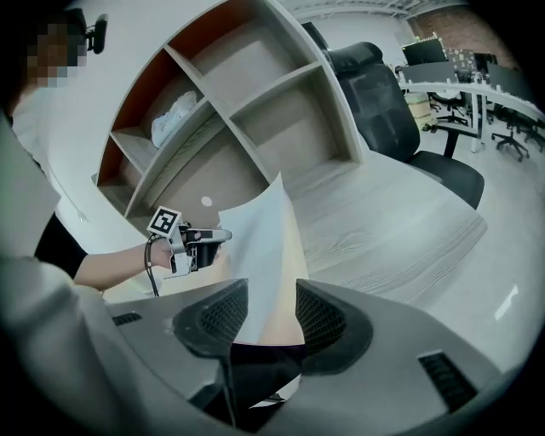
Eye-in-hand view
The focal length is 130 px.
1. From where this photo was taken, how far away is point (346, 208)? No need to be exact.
240 mm
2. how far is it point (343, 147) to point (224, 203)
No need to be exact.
491 mm
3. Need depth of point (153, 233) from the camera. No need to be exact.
228 mm
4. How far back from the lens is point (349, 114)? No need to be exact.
231 mm
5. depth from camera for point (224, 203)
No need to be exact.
526 mm
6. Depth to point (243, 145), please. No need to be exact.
277 mm
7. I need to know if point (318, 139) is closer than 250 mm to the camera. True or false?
False
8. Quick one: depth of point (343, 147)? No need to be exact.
347 mm
